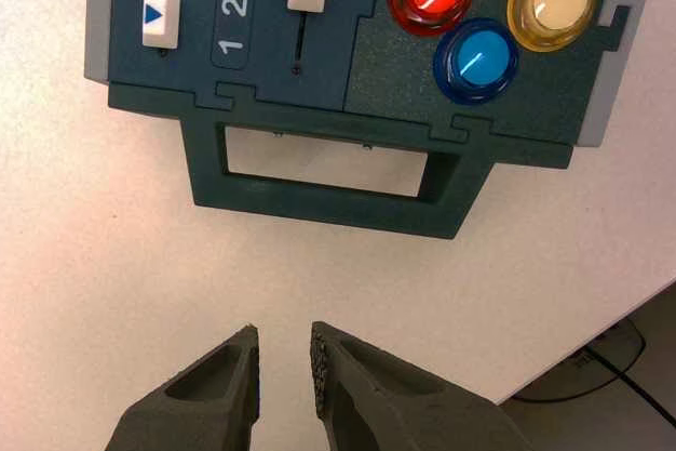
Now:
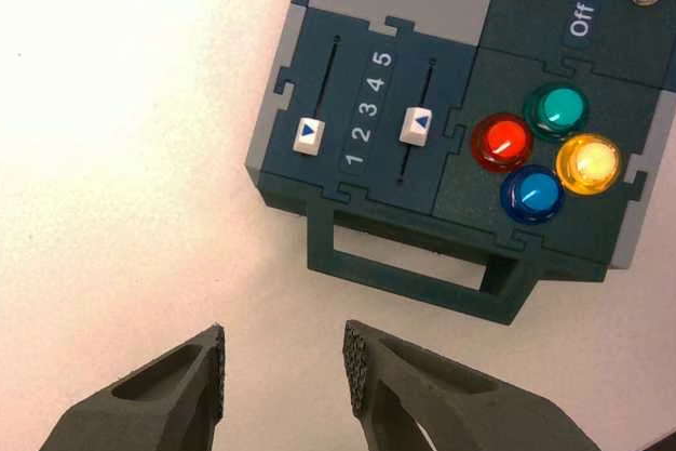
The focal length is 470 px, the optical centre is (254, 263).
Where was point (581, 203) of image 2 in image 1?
[541, 65]
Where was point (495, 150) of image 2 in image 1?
[421, 5]
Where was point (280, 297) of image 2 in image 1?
[192, 225]
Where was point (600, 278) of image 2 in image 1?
[565, 164]
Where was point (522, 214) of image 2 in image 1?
[463, 92]
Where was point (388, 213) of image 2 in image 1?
[287, 116]
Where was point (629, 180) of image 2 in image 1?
[605, 21]
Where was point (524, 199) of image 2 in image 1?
[464, 70]
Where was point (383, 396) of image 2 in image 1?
on the gripper
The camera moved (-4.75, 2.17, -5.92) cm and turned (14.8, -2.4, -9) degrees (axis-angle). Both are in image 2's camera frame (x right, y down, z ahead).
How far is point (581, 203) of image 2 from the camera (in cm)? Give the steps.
In image 1: (541, 65)
Lens distortion: small
Corrected for the turn = (541, 65) rotated by (-14.8, 2.4, 9) degrees = (568, 239)
Shift in y = 239 - 203 = 36 px
Pixels from centre = 239 - 263 = -24 px
Depth = (focal length · move down - pixels from centre · move ahead) / shift = (470 · 2.17 - (-24) · (-5.92)) / 36 = (1019.9 - 142.08) / 36 = 877.82 / 36 = 24.4 cm
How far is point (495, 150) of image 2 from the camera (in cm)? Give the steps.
In image 1: (421, 5)
Lens distortion: small
Corrected for the turn = (421, 5) rotated by (-14.8, 2.4, 9) degrees = (454, 170)
Shift in x = 454 - 495 = -41 px
Pixels from centre = 454 - 254 = 200 px
Depth = (focal length · move right - pixels from centre · move ahead) / shift = (470 · (-4.75) - 200 · (-5.92)) / (-41) = (-2232.5 - (-1184)) / (-41) = -1048.5 / (-41) = 25.6 cm
